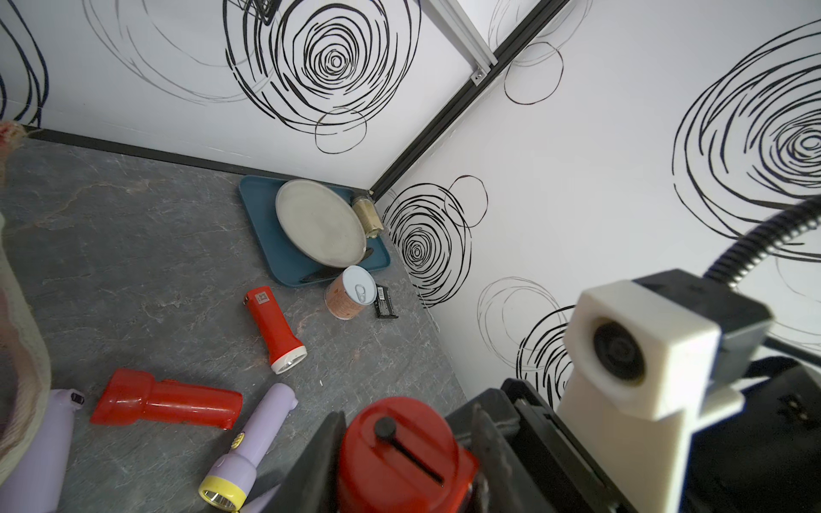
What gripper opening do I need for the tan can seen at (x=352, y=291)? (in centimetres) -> The real width of the tan can seen at (x=352, y=291) is roughly 9.5 cm.
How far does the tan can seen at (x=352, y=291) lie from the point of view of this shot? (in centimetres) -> The distance between the lens and the tan can seen at (x=352, y=291) is 50.0 cm.
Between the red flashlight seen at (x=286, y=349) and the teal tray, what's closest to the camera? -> In the comparison between the red flashlight seen at (x=286, y=349) and the teal tray, the closer to the camera is the red flashlight.
